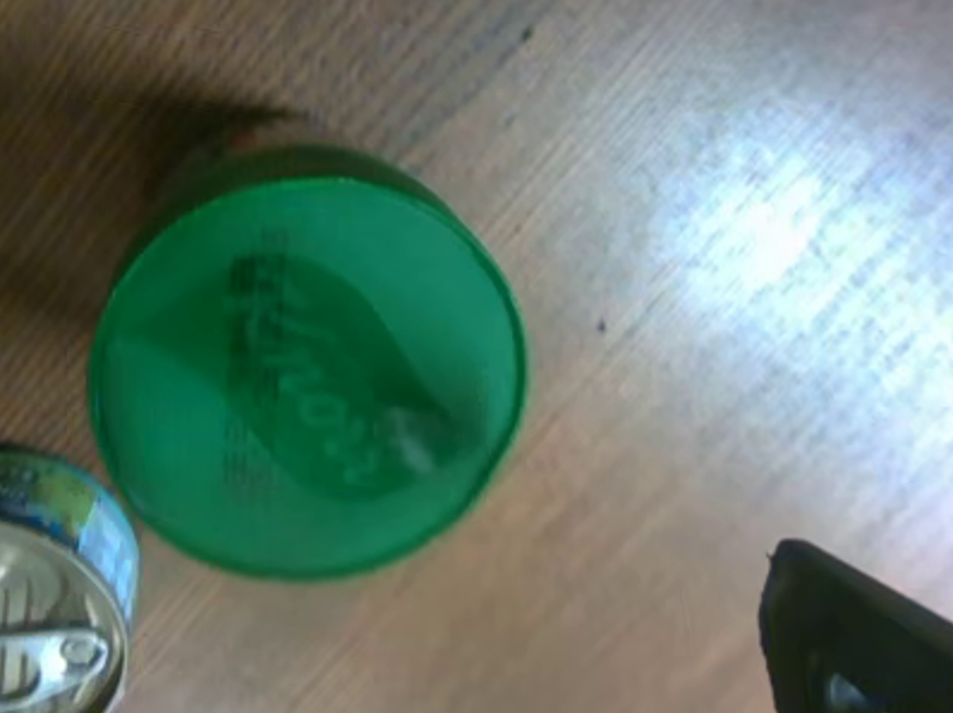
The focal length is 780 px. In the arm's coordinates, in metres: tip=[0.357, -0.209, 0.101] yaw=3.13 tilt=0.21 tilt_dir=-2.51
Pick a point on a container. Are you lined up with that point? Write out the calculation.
Container: at (312, 357)
Going straight down, the gripper lands at: (337, 471)
Gap right in the image ~ -0.003 m
Gap up in the image ~ 0.019 m
Image right, in the arm's axes = (cos(yaw), sin(yaw)) = (cos(3.13), sin(3.13)) = (-1.000, 0.012)
Image up, in the arm's axes = (-sin(yaw), cos(yaw)) = (-0.012, -1.000)
Move = gap right * image right + gap up * image up = -0.003 * (-1.000, 0.012) + 0.019 * (-0.012, -1.000) = (0.003, -0.019) m
Target = tip + move = (0.357, -0.209) + (0.003, -0.019) = (0.360, -0.228) m
Distance to move = sqrt(0.003**2 + (-0.019)**2) = 0.019 m
Lined up (within 0.02 m)? 0.019 < 0.02, so yes
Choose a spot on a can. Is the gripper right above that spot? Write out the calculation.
Can: at (29, 525)
Going straight down, the gripper lands at: (337, 471)
Gap right in the image ~ -0.063 m
Gap up in the image ~ -0.039 m
Image right, in the arm's axes = (cos(yaw), sin(yaw)) = (cos(3.13), sin(3.13)) = (-1.000, 0.012)
Image up, in the arm's axes = (-sin(yaw), cos(yaw)) = (-0.012, -1.000)
Move = gap right * image right + gap up * image up = -0.063 * (-1.000, 0.012) + (-0.039) * (-0.012, -1.000) = (0.063, 0.038) m
Target = tip + move = (0.357, -0.209) + (0.063, 0.038) = (0.420, -0.171) m
Distance to move = sqrt(0.063**2 + 0.038**2) = 0.074 m
Lined up (within 0.02 m)? 0.074 >= 0.02, so no
